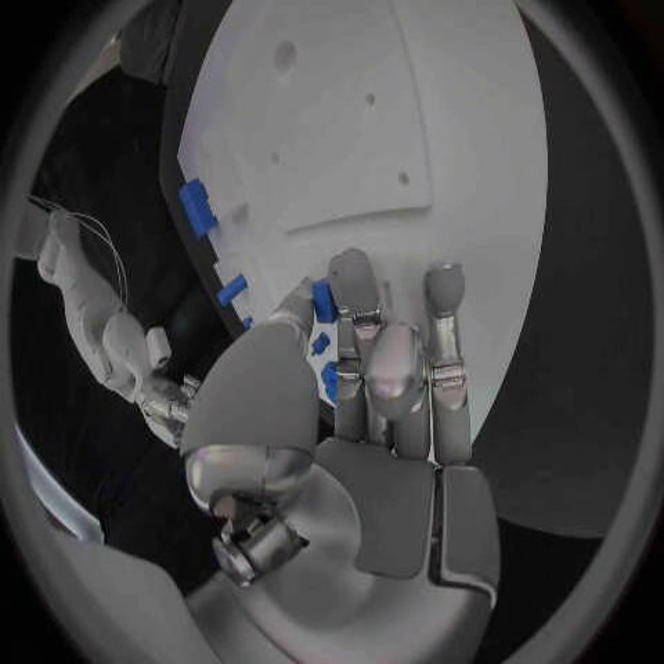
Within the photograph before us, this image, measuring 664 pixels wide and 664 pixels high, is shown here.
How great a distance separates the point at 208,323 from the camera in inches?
43.01

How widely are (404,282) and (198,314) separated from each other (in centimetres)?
127.7

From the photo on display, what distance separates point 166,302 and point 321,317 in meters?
1.181

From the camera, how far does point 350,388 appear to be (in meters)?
0.110

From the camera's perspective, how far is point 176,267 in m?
0.800

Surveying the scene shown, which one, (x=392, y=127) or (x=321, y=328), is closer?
(x=392, y=127)

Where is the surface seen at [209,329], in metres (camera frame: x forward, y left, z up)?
(1.121, 0.839, 0.021)

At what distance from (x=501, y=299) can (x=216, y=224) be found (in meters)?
0.300

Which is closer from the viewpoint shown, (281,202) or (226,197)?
(281,202)

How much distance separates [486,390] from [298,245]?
164 millimetres

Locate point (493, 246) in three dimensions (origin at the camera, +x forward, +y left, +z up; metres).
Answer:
(0.067, -0.074, 0.032)

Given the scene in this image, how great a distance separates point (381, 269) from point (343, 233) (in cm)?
3.0

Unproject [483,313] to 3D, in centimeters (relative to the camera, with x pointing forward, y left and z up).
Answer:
(8.5, -8.1, 0.9)

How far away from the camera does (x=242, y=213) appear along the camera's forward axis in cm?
16.7

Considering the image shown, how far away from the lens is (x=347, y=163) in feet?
0.268

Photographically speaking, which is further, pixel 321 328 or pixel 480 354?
pixel 321 328

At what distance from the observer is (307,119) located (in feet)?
0.258

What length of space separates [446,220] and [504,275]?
0.036 metres

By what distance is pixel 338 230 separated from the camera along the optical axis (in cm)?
11.5

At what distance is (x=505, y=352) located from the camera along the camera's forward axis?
0.085 m

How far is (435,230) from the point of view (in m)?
0.082

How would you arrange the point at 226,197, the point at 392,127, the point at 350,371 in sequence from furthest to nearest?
the point at 226,197, the point at 350,371, the point at 392,127

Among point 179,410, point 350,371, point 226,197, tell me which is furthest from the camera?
point 179,410
